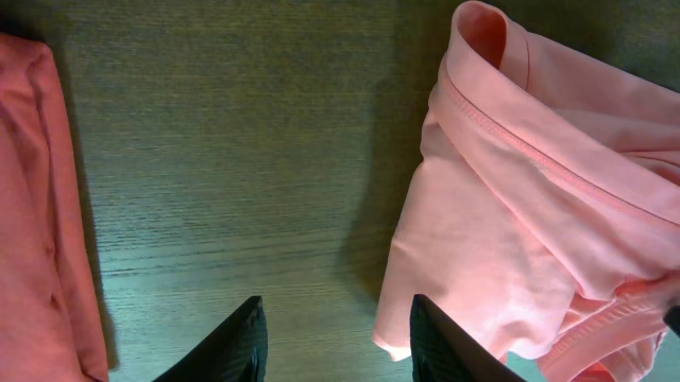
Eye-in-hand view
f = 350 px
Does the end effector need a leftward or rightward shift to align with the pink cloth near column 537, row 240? right
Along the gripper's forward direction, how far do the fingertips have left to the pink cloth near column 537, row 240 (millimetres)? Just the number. 76
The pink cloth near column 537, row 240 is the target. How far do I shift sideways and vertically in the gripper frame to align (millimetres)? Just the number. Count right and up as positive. [100, -27]
